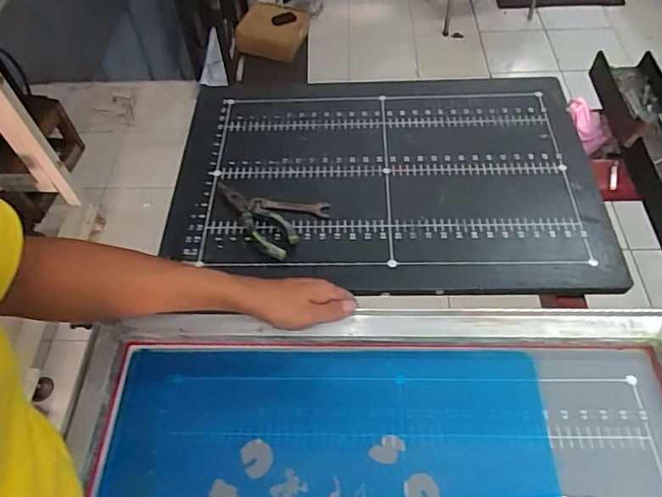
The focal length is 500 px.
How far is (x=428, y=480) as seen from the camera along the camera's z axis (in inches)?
19.49

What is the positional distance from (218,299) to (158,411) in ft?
0.493

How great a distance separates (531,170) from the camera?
726 mm

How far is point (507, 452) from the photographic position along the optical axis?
19.94 inches

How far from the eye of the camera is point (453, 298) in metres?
0.625

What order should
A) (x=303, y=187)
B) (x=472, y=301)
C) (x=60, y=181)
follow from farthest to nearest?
(x=60, y=181)
(x=303, y=187)
(x=472, y=301)

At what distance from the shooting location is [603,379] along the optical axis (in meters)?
0.547

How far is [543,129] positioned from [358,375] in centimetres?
49.0

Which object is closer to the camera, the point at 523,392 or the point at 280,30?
the point at 523,392

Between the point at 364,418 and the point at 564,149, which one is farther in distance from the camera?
the point at 564,149

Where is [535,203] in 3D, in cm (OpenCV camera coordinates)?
(27.8, -6.1, 67.7)

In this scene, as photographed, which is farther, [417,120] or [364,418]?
[417,120]

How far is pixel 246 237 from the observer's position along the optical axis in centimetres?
67.5

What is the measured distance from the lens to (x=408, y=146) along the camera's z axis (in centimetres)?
75.5

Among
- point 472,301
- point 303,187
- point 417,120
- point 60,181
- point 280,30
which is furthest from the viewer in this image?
point 280,30

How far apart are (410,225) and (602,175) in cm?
30.7

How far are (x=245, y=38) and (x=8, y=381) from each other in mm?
2470

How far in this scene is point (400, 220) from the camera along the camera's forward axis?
2.216 ft

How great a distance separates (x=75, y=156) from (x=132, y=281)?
76.38 inches

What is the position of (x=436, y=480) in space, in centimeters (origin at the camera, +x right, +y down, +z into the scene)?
(10.5, 23.0, 49.4)

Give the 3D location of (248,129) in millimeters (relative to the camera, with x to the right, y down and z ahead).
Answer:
(-133, -193, 807)

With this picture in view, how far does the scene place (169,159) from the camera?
2081mm

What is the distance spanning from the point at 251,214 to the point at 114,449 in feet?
1.063
